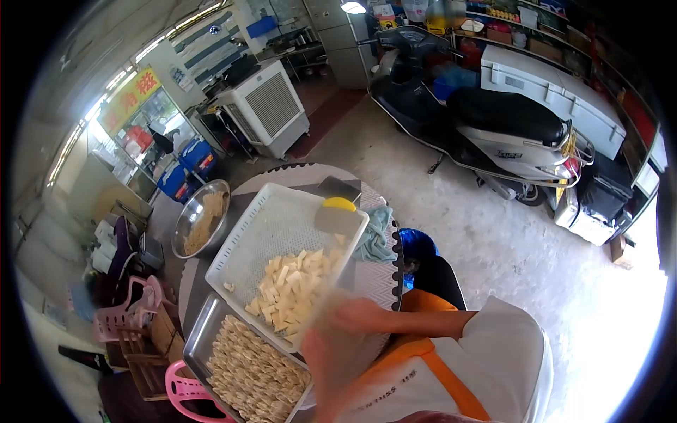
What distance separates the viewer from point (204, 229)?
0.859 m

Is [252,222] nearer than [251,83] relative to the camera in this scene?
Yes

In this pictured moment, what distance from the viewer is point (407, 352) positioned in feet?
0.898

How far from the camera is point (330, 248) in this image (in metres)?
0.654

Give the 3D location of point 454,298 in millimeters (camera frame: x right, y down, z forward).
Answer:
(352, 240, 587)

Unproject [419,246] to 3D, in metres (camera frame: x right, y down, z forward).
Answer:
(0.398, 0.121, 1.070)

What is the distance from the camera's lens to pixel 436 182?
4.956ft

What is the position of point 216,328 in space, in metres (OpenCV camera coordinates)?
(-0.464, 0.388, 0.629)

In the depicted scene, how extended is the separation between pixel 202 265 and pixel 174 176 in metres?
1.447

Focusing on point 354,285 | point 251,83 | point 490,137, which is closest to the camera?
point 354,285

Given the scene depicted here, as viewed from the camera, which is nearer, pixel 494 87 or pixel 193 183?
pixel 494 87

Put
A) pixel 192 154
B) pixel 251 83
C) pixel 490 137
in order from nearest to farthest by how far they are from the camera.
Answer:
1. pixel 490 137
2. pixel 251 83
3. pixel 192 154

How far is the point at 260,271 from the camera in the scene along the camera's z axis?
68.7 cm

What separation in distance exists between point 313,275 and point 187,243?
2.107ft

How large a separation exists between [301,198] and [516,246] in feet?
4.325

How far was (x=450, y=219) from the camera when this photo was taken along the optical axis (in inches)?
52.44

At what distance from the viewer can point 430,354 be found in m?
0.242

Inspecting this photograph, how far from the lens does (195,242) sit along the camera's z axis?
2.674 ft

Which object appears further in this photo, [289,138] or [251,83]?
[289,138]

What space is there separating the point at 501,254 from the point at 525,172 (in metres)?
0.559

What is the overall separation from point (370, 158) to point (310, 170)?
113.7cm

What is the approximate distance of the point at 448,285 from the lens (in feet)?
2.105

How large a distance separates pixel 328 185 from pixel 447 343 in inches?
25.59
